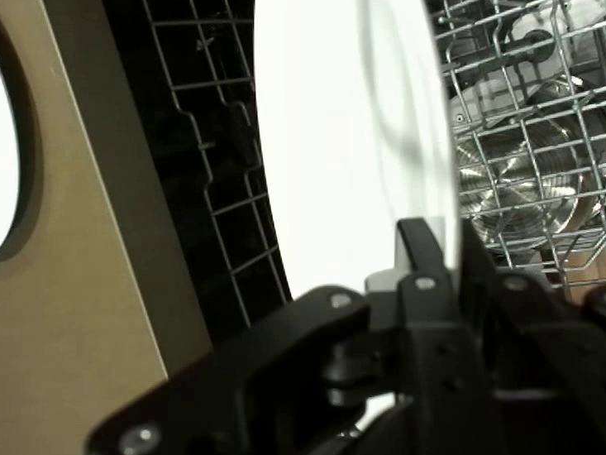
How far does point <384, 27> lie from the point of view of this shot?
Somewhere near 180 millimetres.

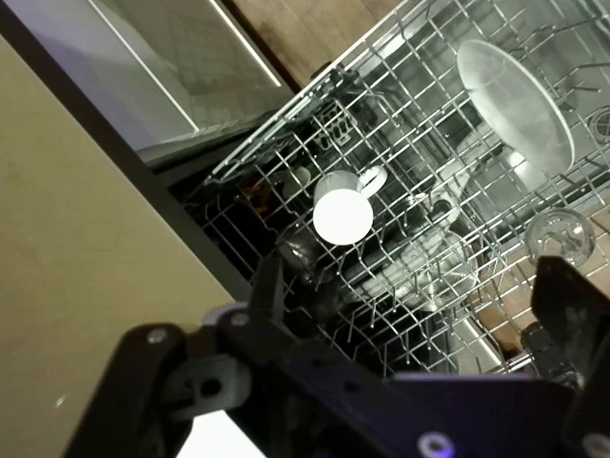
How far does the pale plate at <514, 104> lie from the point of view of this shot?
Somewhere near 546 millimetres.

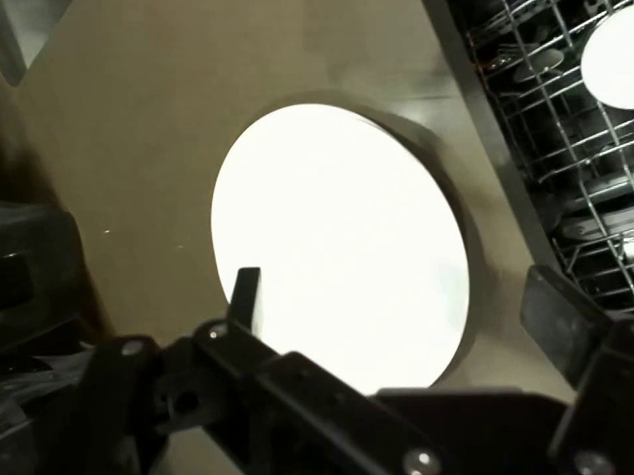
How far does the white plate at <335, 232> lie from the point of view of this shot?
Somewhere near 321 millimetres.

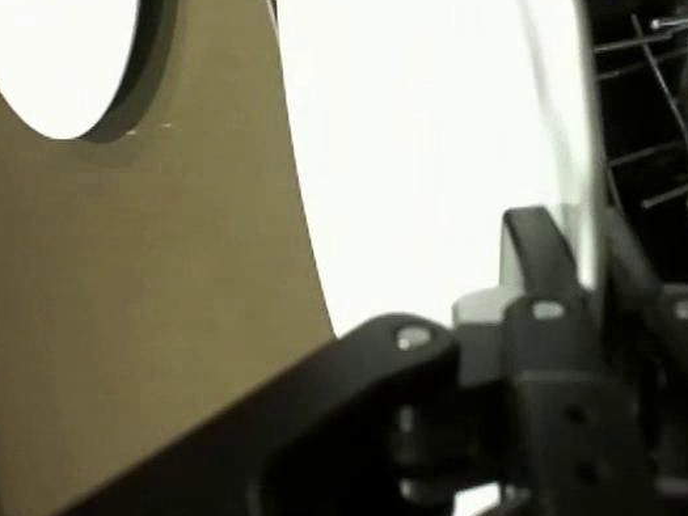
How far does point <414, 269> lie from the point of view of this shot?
Somewhere near 247 millimetres.

